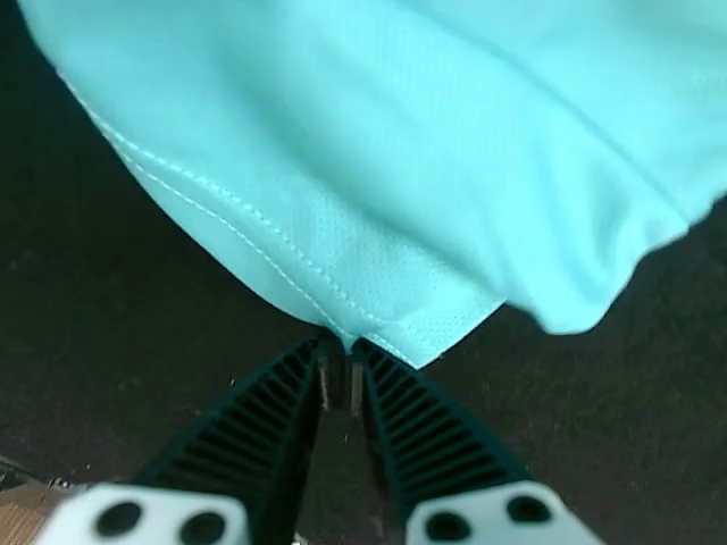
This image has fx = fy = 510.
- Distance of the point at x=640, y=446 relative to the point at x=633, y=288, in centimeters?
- About 7.1 centimeters.
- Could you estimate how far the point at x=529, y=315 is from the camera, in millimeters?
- About 151 millimeters.
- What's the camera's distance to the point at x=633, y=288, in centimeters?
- About 14.0 centimeters.
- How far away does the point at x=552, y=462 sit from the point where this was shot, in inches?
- About 7.5 inches.
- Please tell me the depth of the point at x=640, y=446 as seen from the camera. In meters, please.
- About 0.178 meters.
